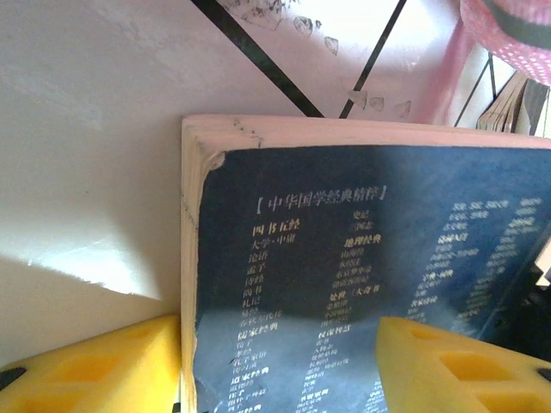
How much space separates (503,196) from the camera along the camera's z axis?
0.319ft

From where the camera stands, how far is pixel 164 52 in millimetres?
63

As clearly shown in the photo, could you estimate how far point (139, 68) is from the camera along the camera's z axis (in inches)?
2.38

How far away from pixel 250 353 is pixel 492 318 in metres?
0.110

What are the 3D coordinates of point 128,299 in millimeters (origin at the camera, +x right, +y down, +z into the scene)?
(-33, 21, 77)

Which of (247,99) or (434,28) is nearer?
(247,99)

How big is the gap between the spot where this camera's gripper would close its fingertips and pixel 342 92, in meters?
0.073

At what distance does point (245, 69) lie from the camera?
0.076m

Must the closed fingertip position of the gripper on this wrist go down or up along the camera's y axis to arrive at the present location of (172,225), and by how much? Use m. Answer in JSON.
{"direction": "up", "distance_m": 0.030}

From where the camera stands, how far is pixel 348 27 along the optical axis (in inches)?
3.76

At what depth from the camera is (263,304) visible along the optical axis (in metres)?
0.078

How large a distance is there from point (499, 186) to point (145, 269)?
9.6 centimetres

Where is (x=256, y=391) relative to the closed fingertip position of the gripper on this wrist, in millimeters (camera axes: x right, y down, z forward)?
(-6, 17, 0)

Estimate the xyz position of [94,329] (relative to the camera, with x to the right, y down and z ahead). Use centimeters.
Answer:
(-3.9, 2.7, 7.4)

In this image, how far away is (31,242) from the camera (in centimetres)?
5.9

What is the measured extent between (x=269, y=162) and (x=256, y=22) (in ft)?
0.115

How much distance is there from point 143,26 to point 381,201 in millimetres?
60

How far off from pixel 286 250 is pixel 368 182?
0.023 metres

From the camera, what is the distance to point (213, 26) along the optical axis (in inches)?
2.66

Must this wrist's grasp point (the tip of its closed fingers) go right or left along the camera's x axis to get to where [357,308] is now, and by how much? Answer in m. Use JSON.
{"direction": "right", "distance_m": 0.022}

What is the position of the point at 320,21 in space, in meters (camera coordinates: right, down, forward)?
(0.012, -0.048, 0.088)

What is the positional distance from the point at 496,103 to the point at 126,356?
252mm

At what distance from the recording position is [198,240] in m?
0.062

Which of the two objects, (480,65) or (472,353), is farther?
(480,65)

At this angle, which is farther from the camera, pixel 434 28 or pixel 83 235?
pixel 434 28

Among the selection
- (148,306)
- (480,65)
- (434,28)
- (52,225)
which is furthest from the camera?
(480,65)

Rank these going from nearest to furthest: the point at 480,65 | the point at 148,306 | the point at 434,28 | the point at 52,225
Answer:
the point at 52,225 → the point at 148,306 → the point at 434,28 → the point at 480,65
